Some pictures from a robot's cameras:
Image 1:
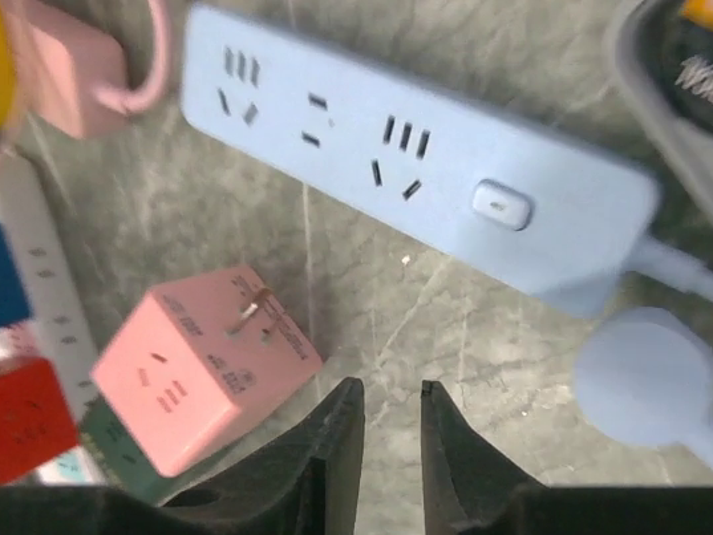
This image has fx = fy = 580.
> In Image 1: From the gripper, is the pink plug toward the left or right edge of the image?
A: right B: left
B
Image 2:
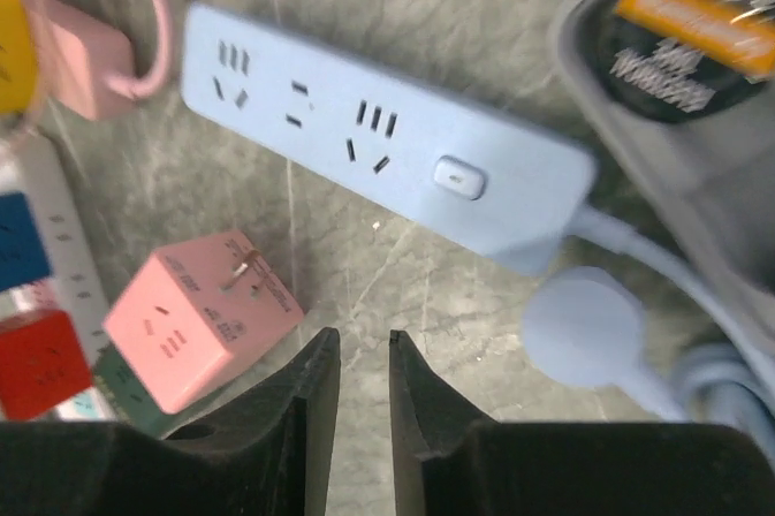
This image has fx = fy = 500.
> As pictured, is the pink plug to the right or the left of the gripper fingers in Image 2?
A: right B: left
B
